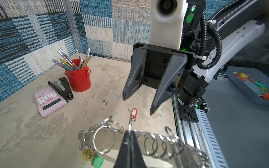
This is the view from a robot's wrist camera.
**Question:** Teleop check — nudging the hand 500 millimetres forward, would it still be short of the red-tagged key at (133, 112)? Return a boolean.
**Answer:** False

